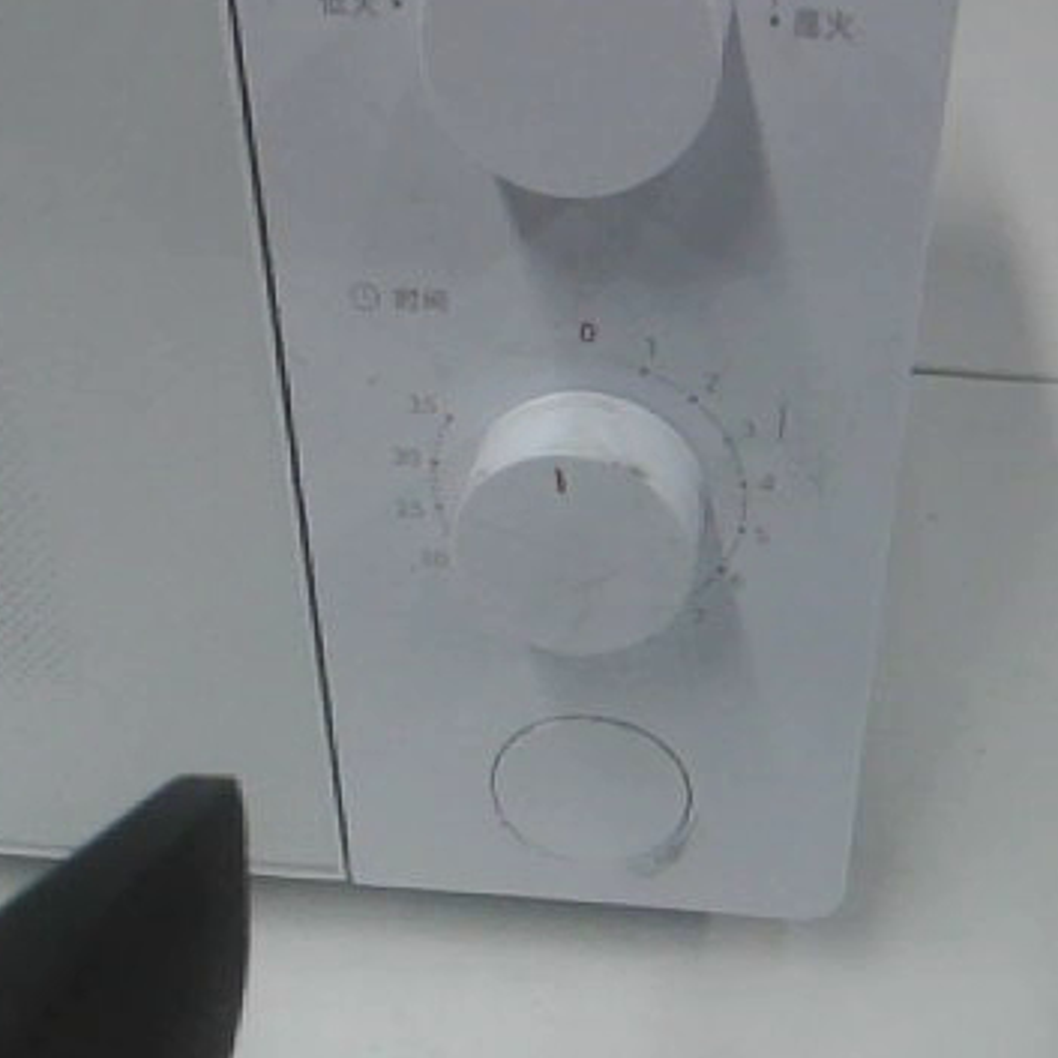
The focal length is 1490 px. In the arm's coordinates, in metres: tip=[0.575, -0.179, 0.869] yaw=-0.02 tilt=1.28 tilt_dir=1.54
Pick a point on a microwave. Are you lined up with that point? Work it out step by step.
Microwave: at (319, 289)
Going straight down, the gripper lands: below the picture
Error right in the picture ≈ -0.048 m
Error up in the picture ≈ 0.113 m
Picture right, in the arm's axes = (cos(yaw), sin(yaw)) = (cos(-0.02), sin(-0.02)) = (1.000, -0.020)
Picture up, in the arm's axes = (-sin(yaw), cos(yaw)) = (0.020, 1.000)
Move = error right * picture right + error up * picture up = -0.048 * (1.000, -0.020) + 0.113 * (0.020, 1.000) = (-0.046, 0.114) m
Target = tip + move = (0.575, -0.179) + (-0.046, 0.114) = (0.529, -0.065) m
Length of the move = sqrt((-0.046)^2 + 0.114^2) = 0.123 m
Lined up (within 0.02 m)? 0.123 >= 0.02, so no
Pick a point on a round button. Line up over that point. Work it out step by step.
Round button: at (576, 1)
Going straight down, the gripper lands: below the picture
Error right in the picture ≈ -0.011 m
Error up in the picture ≈ 0.099 m
Picture right, in the arm's axes = (cos(yaw), sin(yaw)) = (cos(-0.02), sin(-0.02)) = (1.000, -0.020)
Picture up, in the arm's axes = (-sin(yaw), cos(yaw)) = (0.020, 1.000)
Move = error right * picture right + error up * picture up = -0.011 * (1.000, -0.020) + 0.099 * (0.020, 1.000) = (-0.009, 0.099) m
Target = tip + move = (0.575, -0.179) + (-0.009, 0.099) = (0.566, -0.080) m
Length of the move = sqrt((-0.009)^2 + 0.099^2) = 0.099 m
Lined up already (within 0.02 m)? 0.099 >= 0.02, so no
